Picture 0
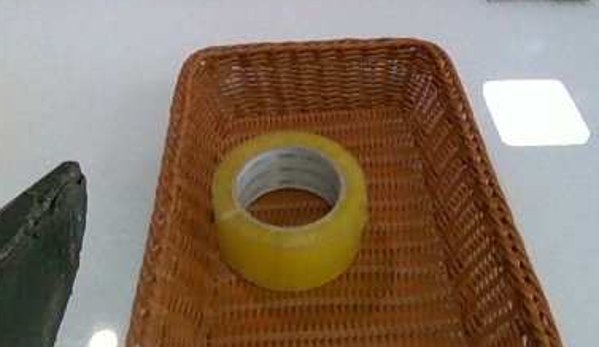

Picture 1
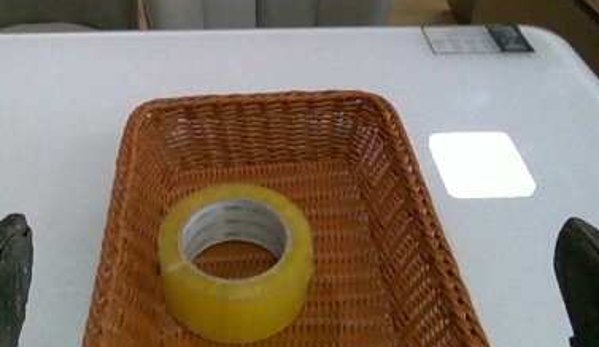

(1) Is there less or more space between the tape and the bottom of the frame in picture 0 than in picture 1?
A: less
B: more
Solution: B
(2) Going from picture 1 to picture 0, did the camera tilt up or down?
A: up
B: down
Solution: B
